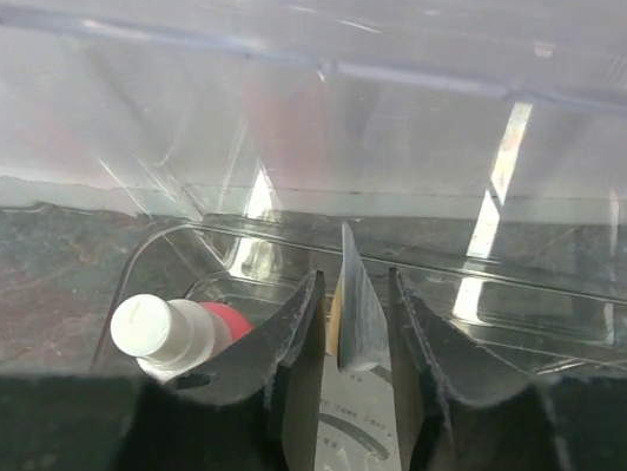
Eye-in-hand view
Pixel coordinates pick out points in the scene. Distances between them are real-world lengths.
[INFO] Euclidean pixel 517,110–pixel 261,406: 26.7 cm
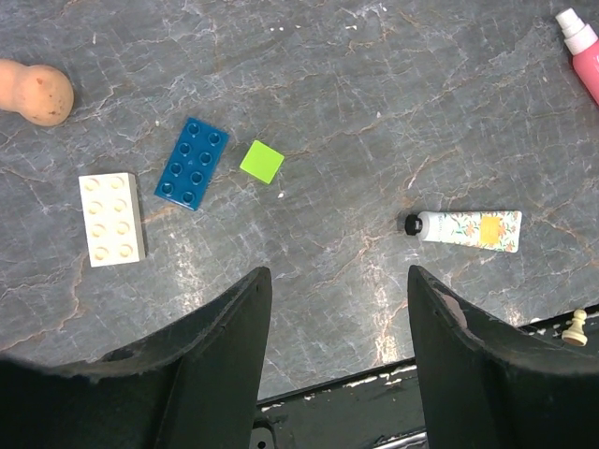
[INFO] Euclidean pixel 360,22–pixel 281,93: 9.1 cm
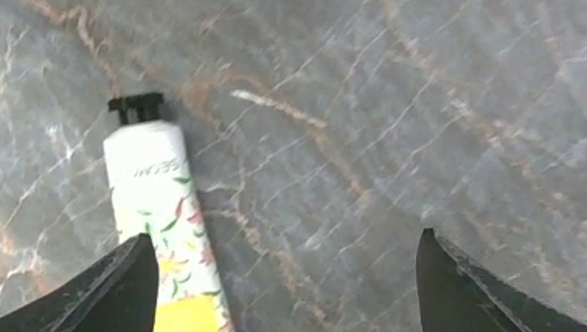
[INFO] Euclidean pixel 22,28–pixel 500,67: 16.6 cm
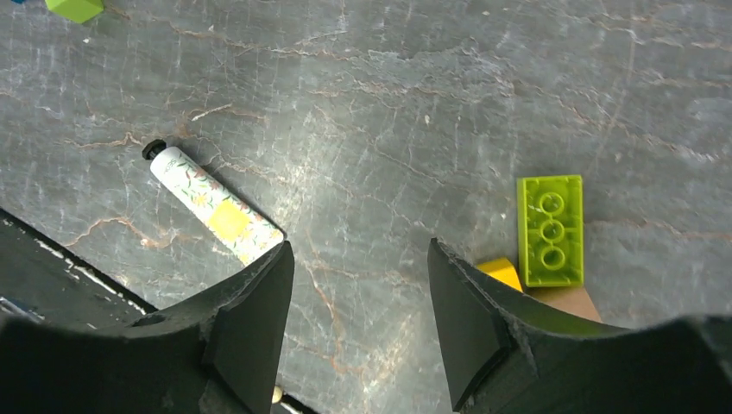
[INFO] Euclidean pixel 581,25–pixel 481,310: 22.1 cm
